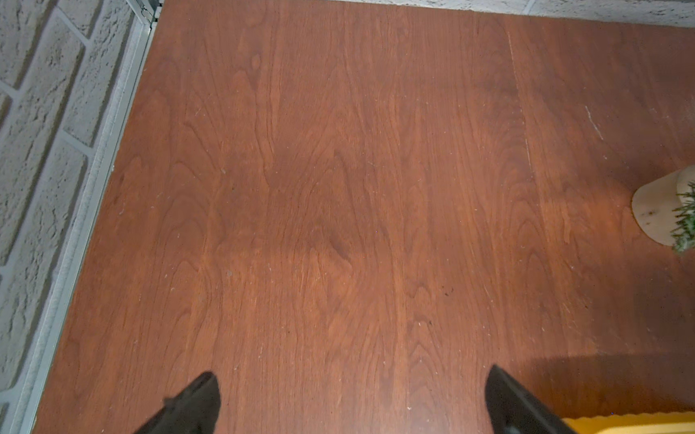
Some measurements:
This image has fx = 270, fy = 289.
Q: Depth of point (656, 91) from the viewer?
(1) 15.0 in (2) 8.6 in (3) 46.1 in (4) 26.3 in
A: 1
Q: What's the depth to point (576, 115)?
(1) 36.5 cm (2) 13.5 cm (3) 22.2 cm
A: 1
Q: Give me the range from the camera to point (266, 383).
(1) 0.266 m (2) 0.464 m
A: 1
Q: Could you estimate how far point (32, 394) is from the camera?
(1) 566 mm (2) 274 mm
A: 2
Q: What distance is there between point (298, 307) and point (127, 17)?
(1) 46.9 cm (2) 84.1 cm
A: 1
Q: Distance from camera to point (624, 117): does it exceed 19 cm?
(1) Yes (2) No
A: 1
